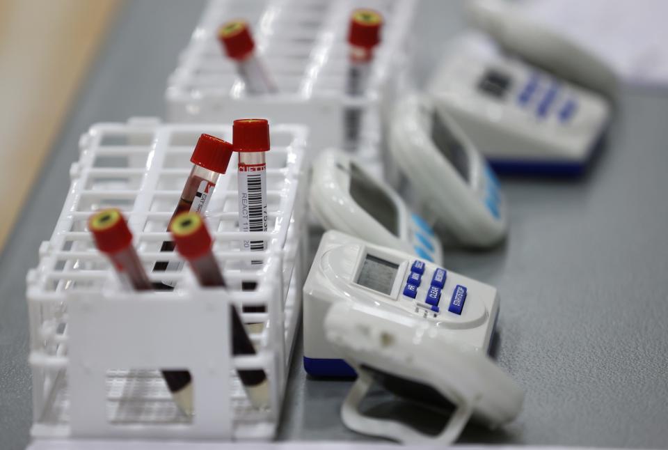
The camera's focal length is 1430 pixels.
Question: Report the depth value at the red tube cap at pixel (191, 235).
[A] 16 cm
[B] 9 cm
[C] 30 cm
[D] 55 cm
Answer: [D]

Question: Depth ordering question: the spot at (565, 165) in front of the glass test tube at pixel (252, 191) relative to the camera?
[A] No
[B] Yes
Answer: [A]

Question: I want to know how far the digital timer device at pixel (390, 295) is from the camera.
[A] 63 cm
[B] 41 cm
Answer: [A]

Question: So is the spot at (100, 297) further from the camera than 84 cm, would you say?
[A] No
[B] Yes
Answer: [A]

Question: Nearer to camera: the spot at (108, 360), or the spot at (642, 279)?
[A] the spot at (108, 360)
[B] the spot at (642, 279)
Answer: [A]

